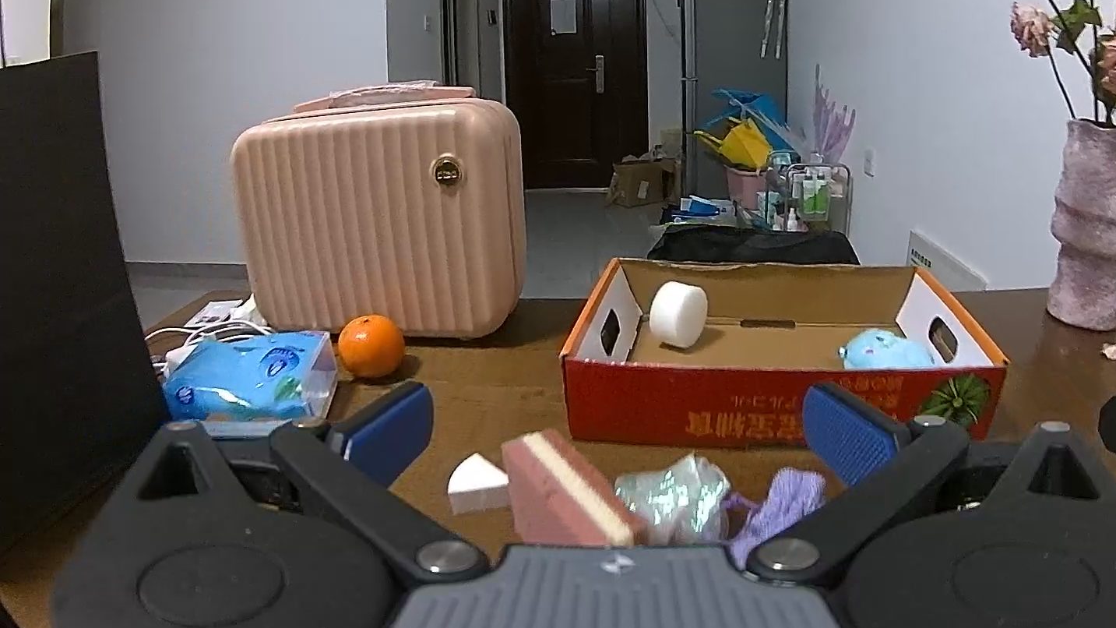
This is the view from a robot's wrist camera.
In camera coordinates, the white foam cylinder @ <678, 315> has a depth of 54 cm.
When the pink ribbed suitcase @ <382, 234> and the blue plush toy @ <885, 351> are compared by distance to the camera, the closer is the blue plush toy.
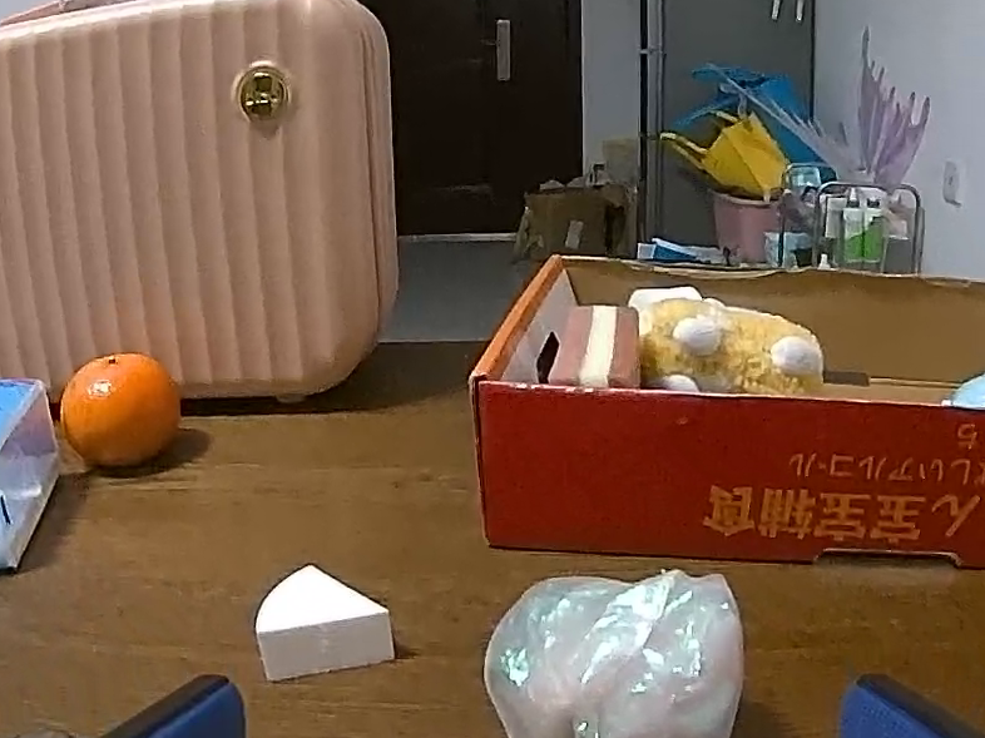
In camera coordinates, the striped sponge @ <595, 346> has a depth of 38 cm.
When the red cardboard box @ <865, 488> and the pink ribbed case @ <138, 193> are compared by distance to the camera, the closer is the red cardboard box.
